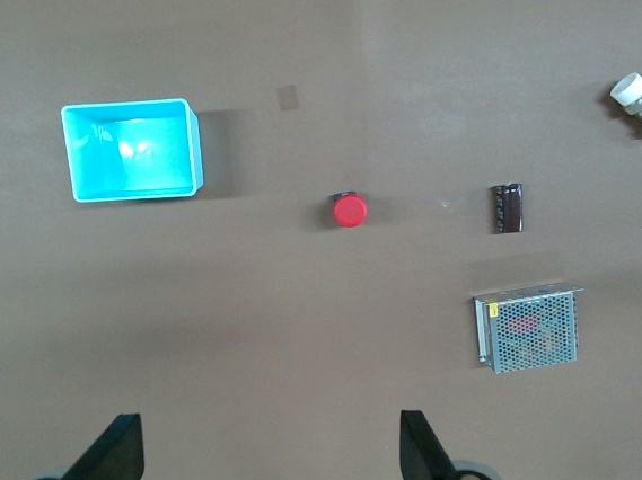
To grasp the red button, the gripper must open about 3.9 cm.
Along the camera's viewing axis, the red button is 50.2 cm out.
